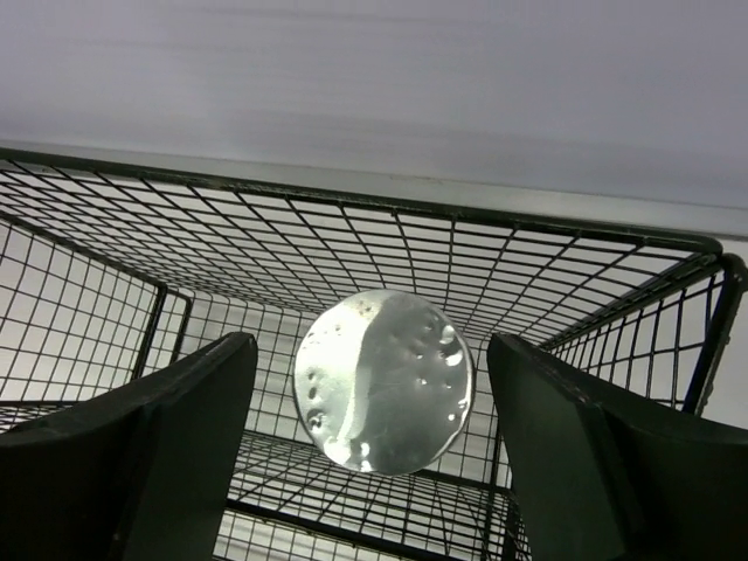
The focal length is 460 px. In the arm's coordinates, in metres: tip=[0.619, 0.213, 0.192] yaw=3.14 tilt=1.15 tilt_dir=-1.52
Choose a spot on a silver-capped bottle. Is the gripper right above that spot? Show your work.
Silver-capped bottle: at (383, 380)
Spot straight below the gripper: (370, 343)
Gap right in the image ≈ 0.005 m
Gap up in the image ≈ -0.013 m
Image right, in the arm's axes = (cos(yaw), sin(yaw)) = (cos(3.14), sin(3.14)) = (-1.000, 0.002)
Image up, in the arm's axes = (-sin(yaw), cos(yaw)) = (-0.002, -1.000)
Move = gap right × image right + gap up × image up = 0.005 × (-1.000, 0.002) + (-0.013) × (-0.002, -1.000) = (-0.005, 0.013) m
Goal = tip + move = (0.619, 0.213) + (-0.005, 0.013) = (0.614, 0.226) m
Length of the move = √((-0.005)² + 0.013²) = 0.014 m
Lined up (within 0.02 m)? 0.014 < 0.02, so yes
